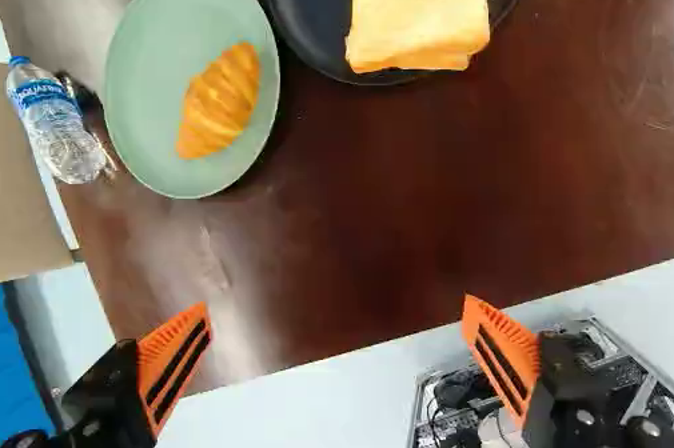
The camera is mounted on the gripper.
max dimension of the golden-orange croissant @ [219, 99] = 109 mm.
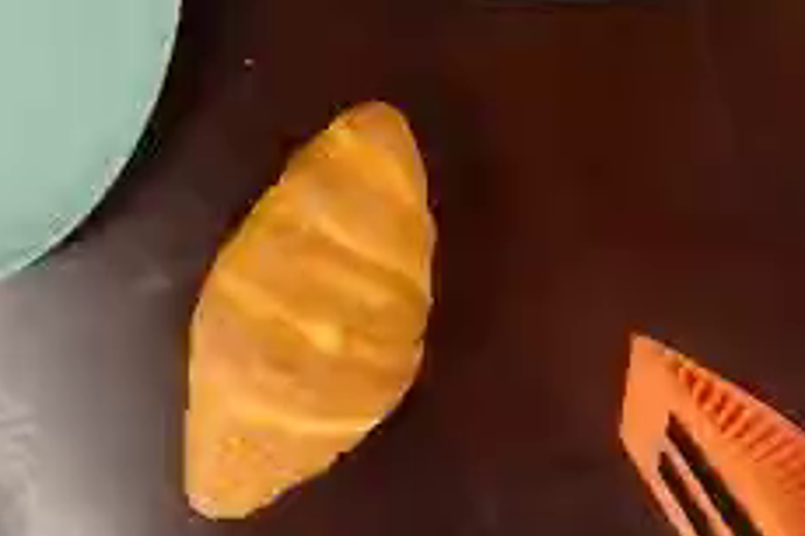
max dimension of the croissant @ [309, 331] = 104 mm.
